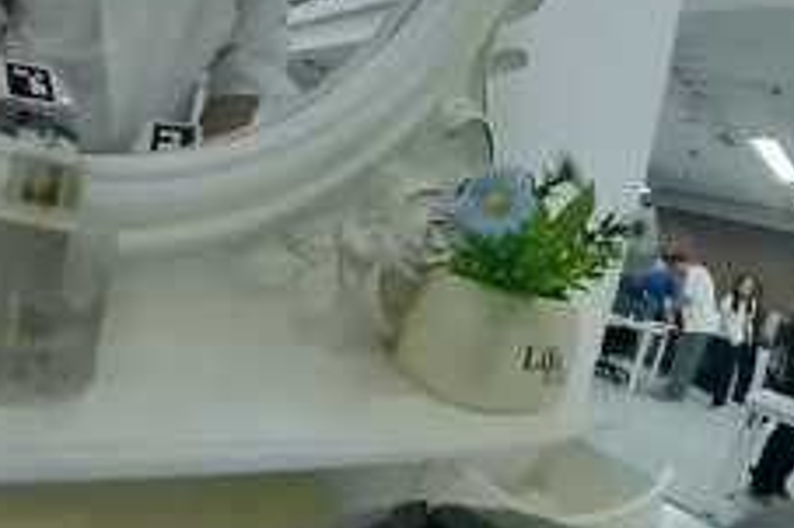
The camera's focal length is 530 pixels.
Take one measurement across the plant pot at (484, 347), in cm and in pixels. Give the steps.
True size ≈ 11.8 cm
Opposite edges: (405, 327), (575, 368)
Apparent size = √((575 − 405)² + (368 − 327)²) = 175 px
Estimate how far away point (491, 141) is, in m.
0.415
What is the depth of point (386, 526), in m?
0.099
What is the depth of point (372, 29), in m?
0.352
